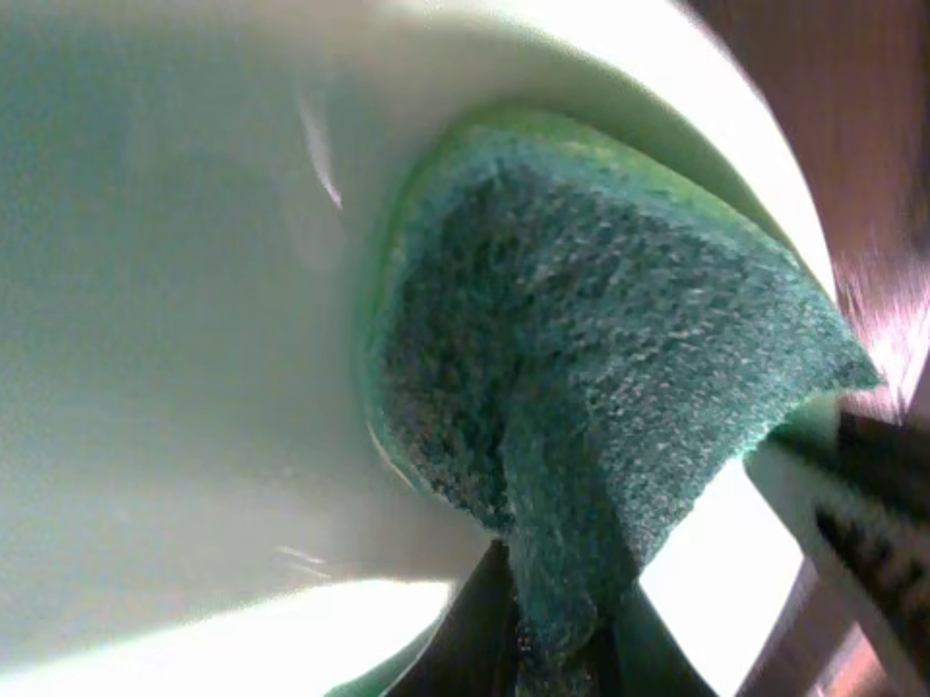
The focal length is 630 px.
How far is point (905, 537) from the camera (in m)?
0.092
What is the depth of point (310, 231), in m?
0.069
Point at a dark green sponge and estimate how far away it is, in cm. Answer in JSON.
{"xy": [588, 368], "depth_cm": 7.7}
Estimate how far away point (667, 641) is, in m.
0.064
